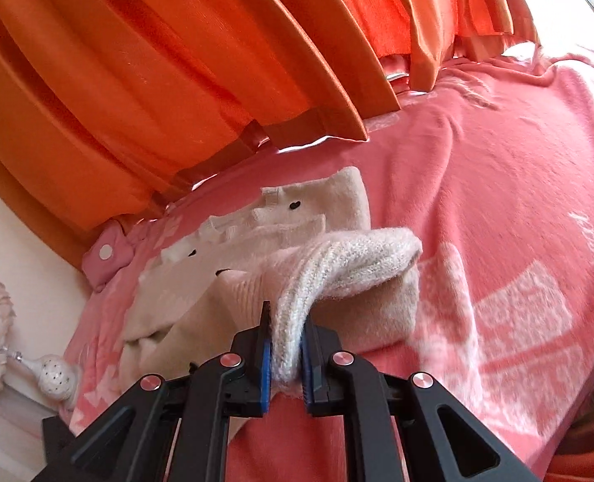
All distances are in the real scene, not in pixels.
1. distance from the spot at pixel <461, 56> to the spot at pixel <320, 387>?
86.7 cm
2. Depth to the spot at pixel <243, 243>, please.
38.5 cm
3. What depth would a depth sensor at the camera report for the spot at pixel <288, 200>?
41.1 cm
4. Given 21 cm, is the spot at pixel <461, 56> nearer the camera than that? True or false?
false
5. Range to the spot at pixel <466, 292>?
20.4 cm
